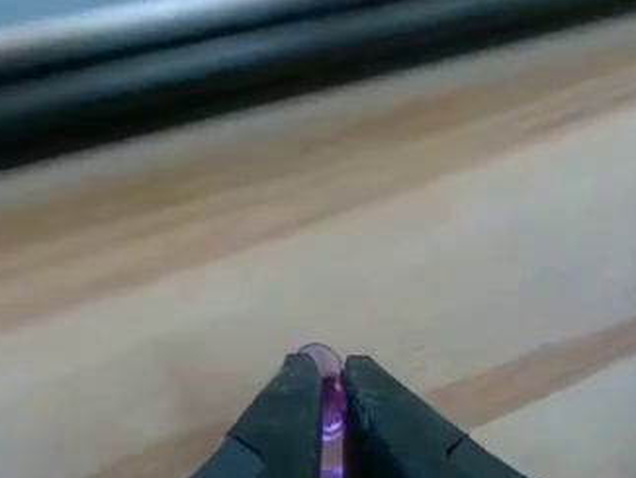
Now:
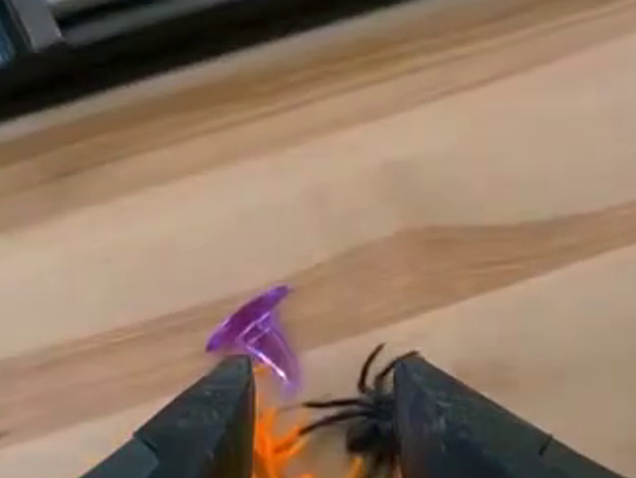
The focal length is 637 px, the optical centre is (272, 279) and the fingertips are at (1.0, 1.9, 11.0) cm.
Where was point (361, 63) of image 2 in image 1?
[125, 208]
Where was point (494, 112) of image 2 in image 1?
[289, 271]
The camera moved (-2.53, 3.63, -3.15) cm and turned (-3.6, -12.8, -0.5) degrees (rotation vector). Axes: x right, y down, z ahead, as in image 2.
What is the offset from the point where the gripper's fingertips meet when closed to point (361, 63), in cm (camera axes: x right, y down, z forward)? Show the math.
Match in image 1: (125, 208)
Lens distortion: small
Corrected for the turn = (125, 208) rotated by (3.6, 12.8, 0.5) degrees = (270, 169)
Parallax in y = 169 - 63 = 106 px
Pixels from centre = 169 - 279 = -110 px
Depth = (focal length · move down - pixels from centre · move ahead) / parallax = (637 · 3.63 - (-110) · (-3.15)) / 106 = (2312.31 - 346.5) / 106 = 1965.81 / 106 = 18.5 cm
Right of the camera = (x - centre x) · depth / focal length = (361 - 272) · 18.5 / 637 = 2.6 cm
Down from the camera = (y - centre y) · depth / focal length = (63 - 279) · 18.5 / 637 = -6.3 cm
Offset = (right, down, depth) - fingertips = (2.6, -6.3, 18.5) - (1.0, 1.9, 11.0) = (1.6, -8.2, 7.5) cm
Between the fingers? no
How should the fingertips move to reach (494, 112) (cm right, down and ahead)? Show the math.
Match in image 1: (289, 271)
Lens distortion: small
Corrected for the turn = (289, 271) rotated by (3.6, 12.8, 0.5) degrees = (435, 231)
Parallax in y = 231 - 112 = 119 px
Pixels from centre = 231 - 279 = -48 px
Depth = (focal length · move down - pixels from centre · move ahead) / parallax = (637 · 3.63 - (-48) · (-3.15)) / 119 = (2312.31 - 151.2) / 119 = 2161.11 / 119 = 18.2 cm
Right of the camera = (x - centre x) · depth / focal length = (494 - 272) · 18.2 / 637 = 6.3 cm
Down from the camera = (y - centre y) · depth / focal length = (112 - 279) · 18.2 / 637 = -4.8 cm
Offset = (right, down, depth) - fingertips = (6.3, -4.8, 18.2) - (1.0, 1.9, 11.0) = (5.3, -6.7, 7.2) cm
Between the fingers? no
